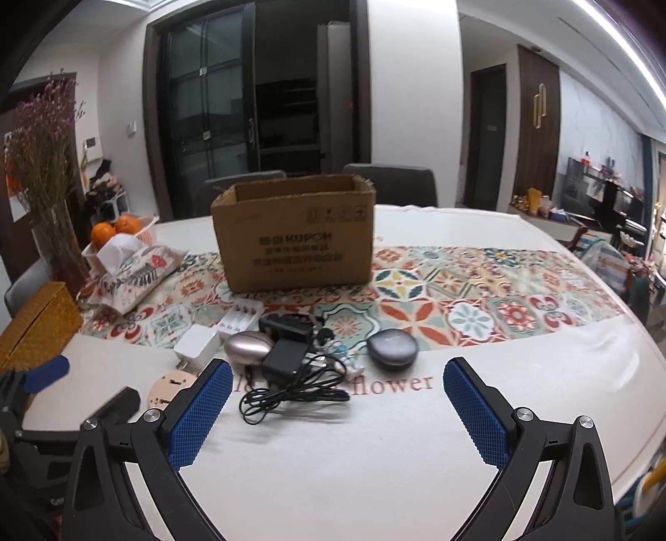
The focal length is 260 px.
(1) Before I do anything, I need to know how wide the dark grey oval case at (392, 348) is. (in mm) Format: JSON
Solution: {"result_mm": 55}
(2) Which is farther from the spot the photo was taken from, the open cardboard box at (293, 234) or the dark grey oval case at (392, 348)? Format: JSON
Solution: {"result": "open cardboard box"}
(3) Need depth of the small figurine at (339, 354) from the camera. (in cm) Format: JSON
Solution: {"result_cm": 26.5}
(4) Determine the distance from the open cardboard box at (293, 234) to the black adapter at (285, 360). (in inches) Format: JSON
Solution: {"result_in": 6.9}
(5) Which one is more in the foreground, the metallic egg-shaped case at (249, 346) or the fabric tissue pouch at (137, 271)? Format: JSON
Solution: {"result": "metallic egg-shaped case"}
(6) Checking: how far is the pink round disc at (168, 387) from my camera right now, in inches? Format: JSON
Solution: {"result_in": 8.2}
